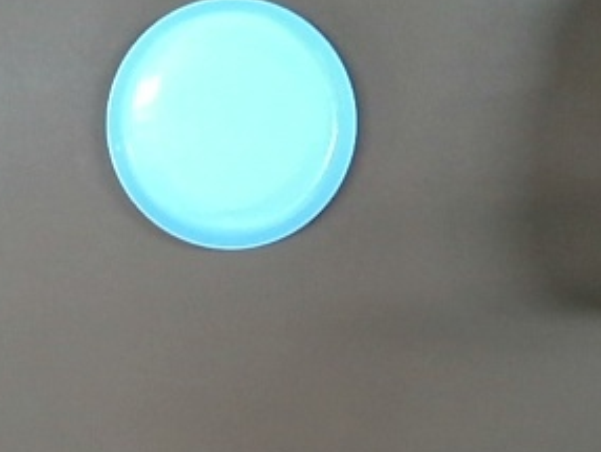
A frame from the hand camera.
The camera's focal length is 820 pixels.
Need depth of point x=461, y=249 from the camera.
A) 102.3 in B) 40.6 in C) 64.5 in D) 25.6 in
D) 25.6 in
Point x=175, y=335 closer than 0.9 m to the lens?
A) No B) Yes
B) Yes
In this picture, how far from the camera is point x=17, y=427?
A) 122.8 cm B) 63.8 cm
B) 63.8 cm
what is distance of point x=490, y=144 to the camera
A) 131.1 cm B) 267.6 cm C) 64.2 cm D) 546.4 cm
C) 64.2 cm
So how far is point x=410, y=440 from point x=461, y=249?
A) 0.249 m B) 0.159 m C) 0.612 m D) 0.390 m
B) 0.159 m
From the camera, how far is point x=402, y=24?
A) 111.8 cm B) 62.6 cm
B) 62.6 cm
